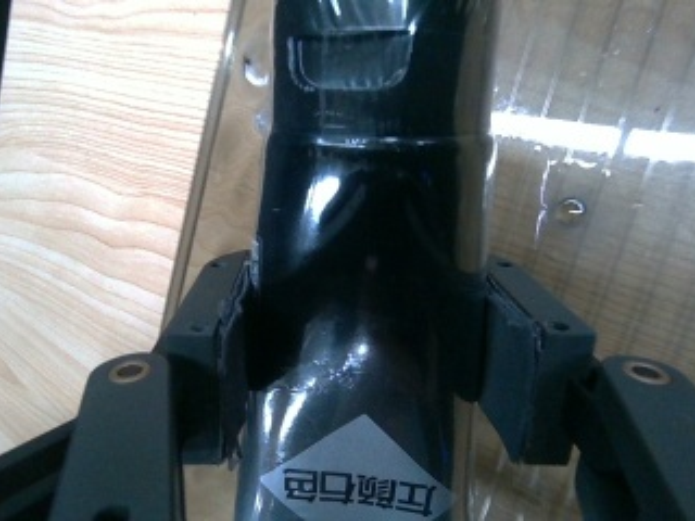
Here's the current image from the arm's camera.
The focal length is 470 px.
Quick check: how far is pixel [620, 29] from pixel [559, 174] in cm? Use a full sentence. In the real scene, pixel [620, 29] and pixel [559, 174] are separated by 4 cm, point to point.
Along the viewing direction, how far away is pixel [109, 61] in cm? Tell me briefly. The photo places pixel [109, 61] at a depth of 23 cm.
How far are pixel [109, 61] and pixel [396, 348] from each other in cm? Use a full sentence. The vector from pixel [109, 61] to pixel [396, 348] has a length of 23 cm.
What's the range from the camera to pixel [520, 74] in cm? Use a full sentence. In this image, the depth of pixel [520, 74] is roughly 15 cm.
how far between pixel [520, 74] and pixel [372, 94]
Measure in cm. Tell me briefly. The Euclidean distance from pixel [520, 74] to pixel [372, 94] measures 10 cm.
